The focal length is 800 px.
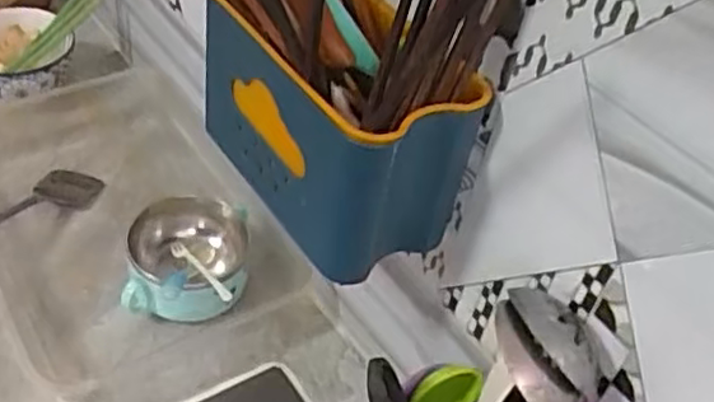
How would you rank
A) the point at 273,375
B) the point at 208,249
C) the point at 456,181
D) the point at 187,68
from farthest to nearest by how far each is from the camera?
the point at 187,68 > the point at 208,249 > the point at 273,375 > the point at 456,181

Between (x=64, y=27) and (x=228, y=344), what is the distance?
0.482 metres

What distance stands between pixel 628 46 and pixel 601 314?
0.153 meters

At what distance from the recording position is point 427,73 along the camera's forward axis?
0.456 meters

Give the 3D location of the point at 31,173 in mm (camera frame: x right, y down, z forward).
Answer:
(-345, -28, 815)

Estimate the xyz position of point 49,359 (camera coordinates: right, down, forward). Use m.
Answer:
(-0.261, 0.135, 0.660)

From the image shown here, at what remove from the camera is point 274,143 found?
51.3cm

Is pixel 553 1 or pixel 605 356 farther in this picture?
pixel 605 356

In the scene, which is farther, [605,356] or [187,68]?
[187,68]

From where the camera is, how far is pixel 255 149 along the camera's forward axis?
0.532 m

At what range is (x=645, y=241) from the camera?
0.419 meters

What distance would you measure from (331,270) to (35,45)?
580mm

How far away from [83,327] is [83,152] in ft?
0.840

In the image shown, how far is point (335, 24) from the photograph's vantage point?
44.4 cm

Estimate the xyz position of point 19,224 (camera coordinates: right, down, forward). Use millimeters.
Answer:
(-326, 23, 744)

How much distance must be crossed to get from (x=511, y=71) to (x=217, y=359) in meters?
0.369

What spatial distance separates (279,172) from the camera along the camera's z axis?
519 millimetres

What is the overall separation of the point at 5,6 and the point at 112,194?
12.13 inches

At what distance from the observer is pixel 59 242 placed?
75.7 centimetres

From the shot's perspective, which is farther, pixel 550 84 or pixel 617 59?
pixel 550 84

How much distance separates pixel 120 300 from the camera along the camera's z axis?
0.684m

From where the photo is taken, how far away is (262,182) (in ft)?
1.777

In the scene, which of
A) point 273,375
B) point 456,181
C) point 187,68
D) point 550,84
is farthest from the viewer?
point 187,68
